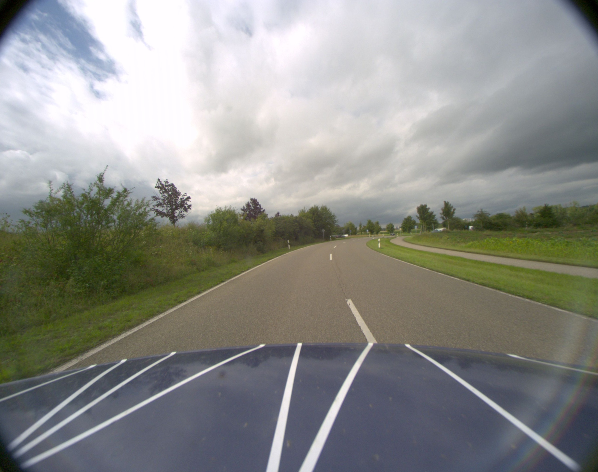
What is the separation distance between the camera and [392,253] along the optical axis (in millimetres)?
17033

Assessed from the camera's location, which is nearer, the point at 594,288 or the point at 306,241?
the point at 594,288

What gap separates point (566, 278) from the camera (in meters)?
7.25

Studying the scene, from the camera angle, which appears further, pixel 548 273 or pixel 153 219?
pixel 548 273

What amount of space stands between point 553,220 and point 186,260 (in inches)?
3068

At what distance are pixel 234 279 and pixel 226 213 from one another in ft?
28.4

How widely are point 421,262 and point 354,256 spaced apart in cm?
498

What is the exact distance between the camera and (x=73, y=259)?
6.03 meters

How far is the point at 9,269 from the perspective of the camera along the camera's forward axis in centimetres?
548

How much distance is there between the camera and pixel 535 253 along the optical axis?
1202 centimetres

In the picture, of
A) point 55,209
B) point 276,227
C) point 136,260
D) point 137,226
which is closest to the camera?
point 55,209

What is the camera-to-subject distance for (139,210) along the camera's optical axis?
25.3 feet

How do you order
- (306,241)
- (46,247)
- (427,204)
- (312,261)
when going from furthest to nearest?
(427,204), (306,241), (312,261), (46,247)

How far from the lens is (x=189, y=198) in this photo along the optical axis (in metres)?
19.8

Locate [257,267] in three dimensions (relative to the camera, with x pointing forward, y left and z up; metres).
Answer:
(11.05, 2.26, -1.53)

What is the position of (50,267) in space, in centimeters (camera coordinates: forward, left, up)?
(573, 680, -80)

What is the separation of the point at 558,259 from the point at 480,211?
49.7 metres

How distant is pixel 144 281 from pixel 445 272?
444 inches

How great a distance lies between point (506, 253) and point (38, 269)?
21.8 meters

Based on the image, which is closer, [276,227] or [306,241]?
[276,227]

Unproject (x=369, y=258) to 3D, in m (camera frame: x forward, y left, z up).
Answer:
(14.52, -4.80, -1.36)

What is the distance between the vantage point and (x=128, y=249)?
6980mm

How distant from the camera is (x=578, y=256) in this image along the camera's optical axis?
33.6 feet
